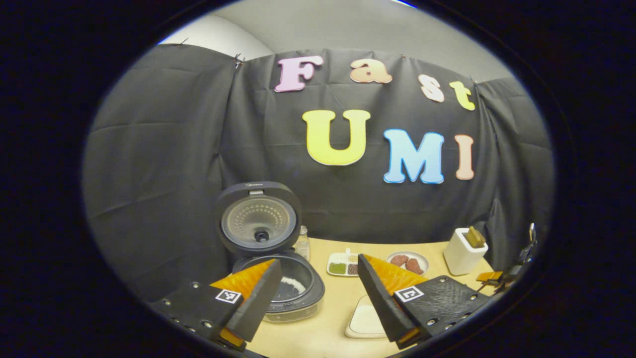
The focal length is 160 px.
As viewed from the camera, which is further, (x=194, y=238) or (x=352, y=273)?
(x=194, y=238)

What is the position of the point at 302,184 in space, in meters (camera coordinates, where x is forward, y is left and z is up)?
(0.854, 0.097, -0.008)

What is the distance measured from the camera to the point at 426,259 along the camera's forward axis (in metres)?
0.550

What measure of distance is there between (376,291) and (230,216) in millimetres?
397

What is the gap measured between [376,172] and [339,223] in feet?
1.260

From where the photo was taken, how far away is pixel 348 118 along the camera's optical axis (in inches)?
30.09

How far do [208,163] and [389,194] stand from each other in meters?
1.068

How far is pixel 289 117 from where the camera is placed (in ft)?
2.658

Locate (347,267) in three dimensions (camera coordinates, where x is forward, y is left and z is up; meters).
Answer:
(0.597, -0.119, -0.418)

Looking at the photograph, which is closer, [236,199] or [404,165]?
[236,199]

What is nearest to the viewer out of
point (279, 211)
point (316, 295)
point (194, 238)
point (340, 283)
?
point (316, 295)

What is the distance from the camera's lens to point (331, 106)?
0.772 m

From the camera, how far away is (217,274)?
0.741 metres

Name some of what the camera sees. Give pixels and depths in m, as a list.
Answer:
- rice cooker [301, 270]: 0.416 m

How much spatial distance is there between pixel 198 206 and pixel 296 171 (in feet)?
2.068

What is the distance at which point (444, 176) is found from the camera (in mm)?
731

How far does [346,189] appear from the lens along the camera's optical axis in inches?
32.72

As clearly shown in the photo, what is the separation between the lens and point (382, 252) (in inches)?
27.92
